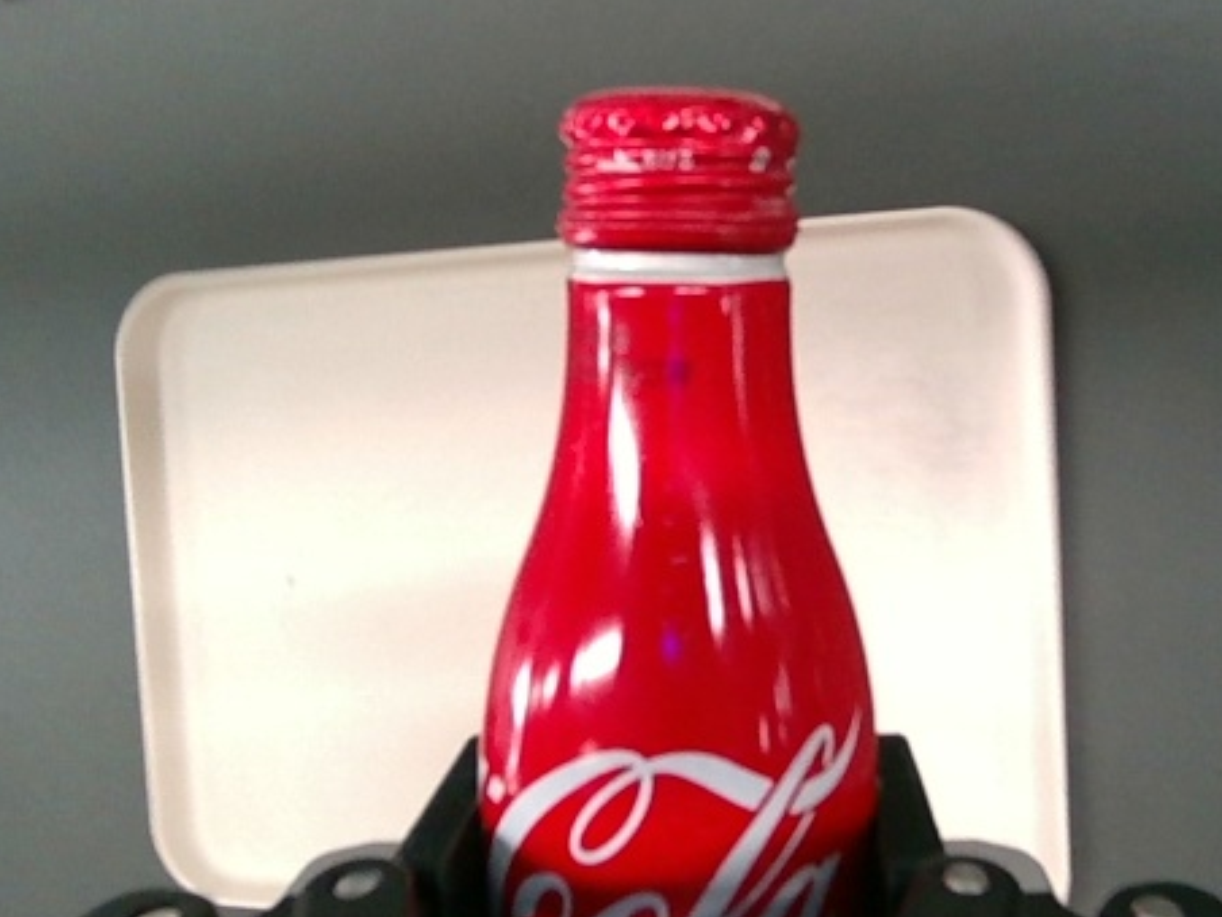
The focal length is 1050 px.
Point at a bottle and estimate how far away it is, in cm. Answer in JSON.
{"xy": [677, 737], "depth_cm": 10.6}
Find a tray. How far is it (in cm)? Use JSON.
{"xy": [339, 420], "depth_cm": 43.0}
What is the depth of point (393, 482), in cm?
42.5
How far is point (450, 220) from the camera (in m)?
0.42
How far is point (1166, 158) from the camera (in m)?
0.36
